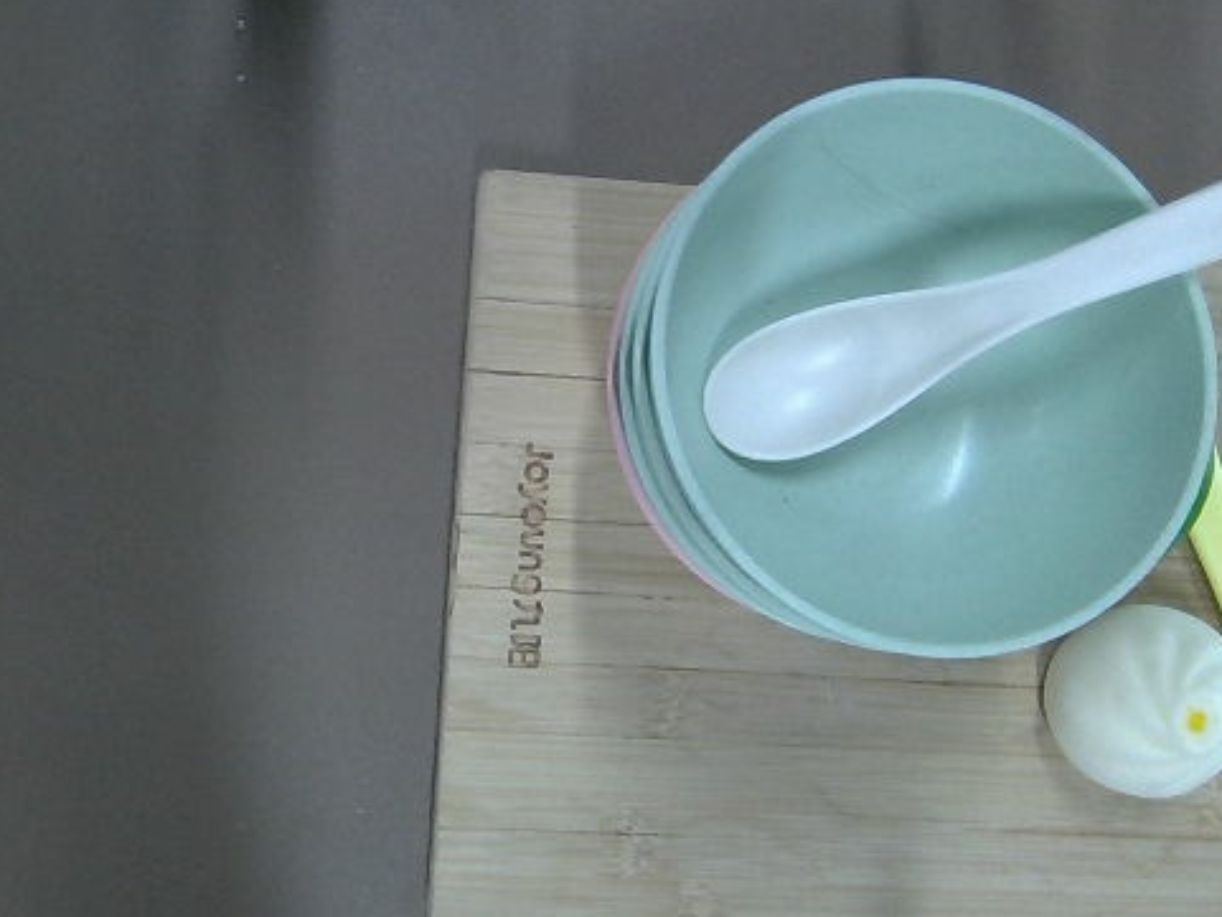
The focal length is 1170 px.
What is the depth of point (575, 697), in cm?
37.0
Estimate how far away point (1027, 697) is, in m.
0.385
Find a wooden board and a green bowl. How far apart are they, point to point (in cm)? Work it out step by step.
Wooden board: pixel (692, 768), depth ≈ 37.4 cm
Green bowl: pixel (1020, 496), depth ≈ 31.1 cm
Difference in the image plane ≈ 11.7 cm
Depth difference = 37.4 - 31.1 = 6.3 cm
Distance = √(difference in the image plane² + depth difference²) = √(11.7² + 6.3²) = 13.3 cm
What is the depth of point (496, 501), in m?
0.368
